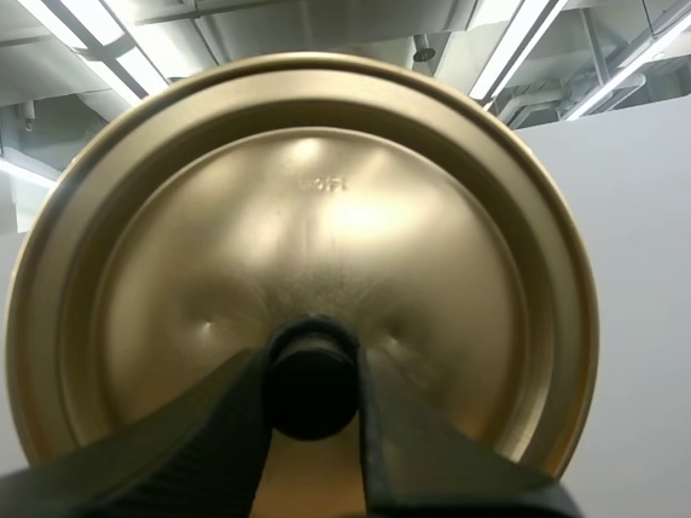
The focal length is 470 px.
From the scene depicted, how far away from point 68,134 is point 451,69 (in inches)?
99.89

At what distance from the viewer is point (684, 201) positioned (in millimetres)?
405

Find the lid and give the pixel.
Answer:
[302,226]

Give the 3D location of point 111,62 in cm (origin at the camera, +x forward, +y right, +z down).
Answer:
(194.0, -96.1, -81.2)

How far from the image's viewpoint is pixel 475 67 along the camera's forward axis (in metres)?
3.038

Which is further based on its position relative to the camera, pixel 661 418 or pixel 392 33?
pixel 392 33

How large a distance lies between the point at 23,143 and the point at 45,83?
92.5 centimetres

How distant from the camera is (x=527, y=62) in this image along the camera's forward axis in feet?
9.144

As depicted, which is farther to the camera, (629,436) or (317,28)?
(317,28)

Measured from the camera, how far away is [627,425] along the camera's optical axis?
37.1cm

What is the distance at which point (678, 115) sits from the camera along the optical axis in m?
0.426

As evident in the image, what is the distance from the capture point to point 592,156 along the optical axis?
421 mm

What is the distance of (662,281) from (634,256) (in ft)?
0.101

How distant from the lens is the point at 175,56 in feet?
7.405

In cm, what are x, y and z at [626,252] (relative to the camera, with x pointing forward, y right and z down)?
(39.9, 24.6, -0.5)

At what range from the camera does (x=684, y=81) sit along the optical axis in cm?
328.2

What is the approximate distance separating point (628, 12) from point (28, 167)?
147.16 inches

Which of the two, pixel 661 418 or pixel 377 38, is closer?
pixel 661 418
